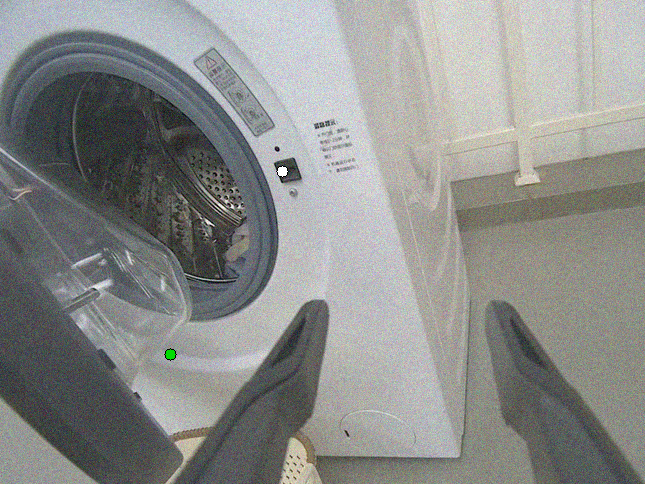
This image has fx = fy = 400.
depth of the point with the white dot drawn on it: 15.3 inches
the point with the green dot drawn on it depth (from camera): 22.8 inches
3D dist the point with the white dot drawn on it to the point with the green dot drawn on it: 13.2 inches
